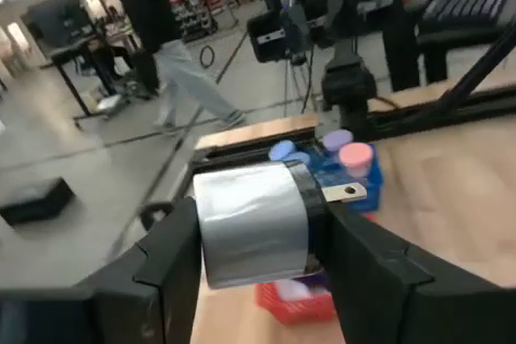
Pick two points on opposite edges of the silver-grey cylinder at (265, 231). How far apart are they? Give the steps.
Actual size ≈ 3.2 cm
Opposite edges: (255, 165), (273, 279)
Size in the image = √((273 − 255)² + (279 − 165)²) = 115 px
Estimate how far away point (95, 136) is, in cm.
390.1
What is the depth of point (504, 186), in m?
0.470
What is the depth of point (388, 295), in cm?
6.6
